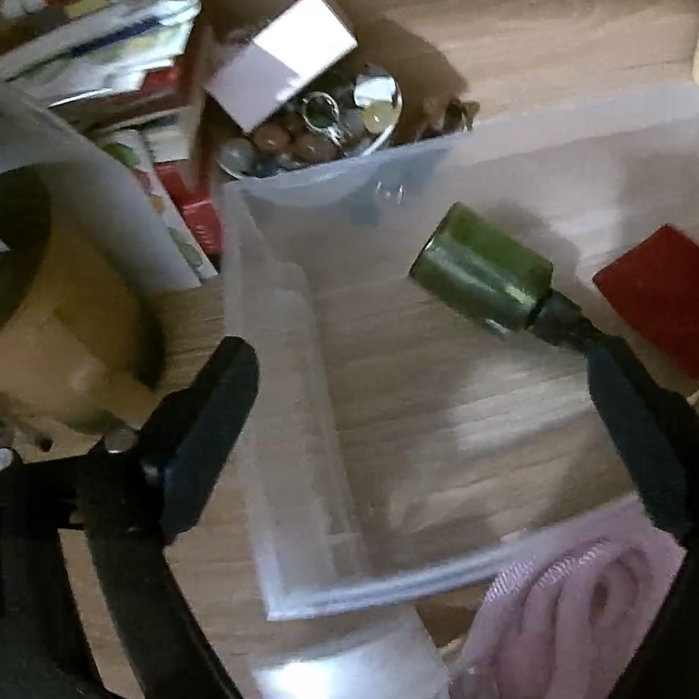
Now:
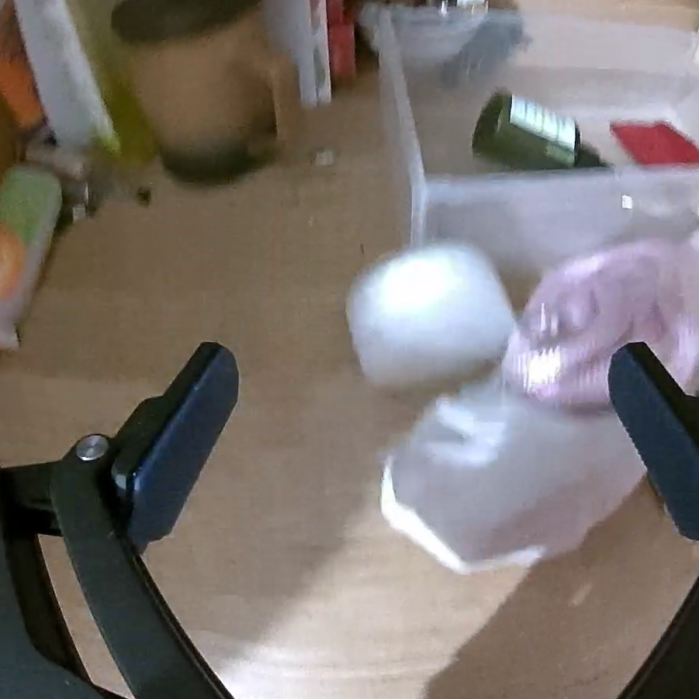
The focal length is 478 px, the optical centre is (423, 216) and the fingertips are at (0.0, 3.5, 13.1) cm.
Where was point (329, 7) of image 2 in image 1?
[166, 181]
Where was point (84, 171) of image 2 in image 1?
out of view
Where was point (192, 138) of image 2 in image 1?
[53, 409]
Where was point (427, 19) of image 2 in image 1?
[296, 184]
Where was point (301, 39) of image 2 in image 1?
[147, 227]
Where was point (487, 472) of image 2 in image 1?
out of view
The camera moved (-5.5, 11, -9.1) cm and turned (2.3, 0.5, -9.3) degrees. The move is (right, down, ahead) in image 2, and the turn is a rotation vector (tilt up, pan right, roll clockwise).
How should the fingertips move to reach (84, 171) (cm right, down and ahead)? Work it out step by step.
Match in image 1: out of view, so can't triangulate
Depth ≈ 25.7 cm
Right of the camera ≈ -22.5 cm
Down from the camera ≈ -2.9 cm
From the fingertips = (right, down, depth) − fingertips = (-22.5, -2.9, 25.7) − (0.0, 3.5, 13.1) = (-22.5, -6.4, 12.6) cm
Would closing now pinch that exact spot? no
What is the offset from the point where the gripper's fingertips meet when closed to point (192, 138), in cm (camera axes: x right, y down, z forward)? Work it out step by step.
Match in image 1: (53, 409)
Lens distortion: too large to triangulate
Depth ≈ 24.2 cm
Right of the camera ≈ -12.9 cm
Down from the camera ≈ -4.3 cm
From the fingertips = (right, down, depth) − fingertips = (-12.9, -4.3, 24.2) − (0.0, 3.5, 13.1) = (-12.9, -7.8, 11.1) cm
Would closing now pinch that exact spot? no
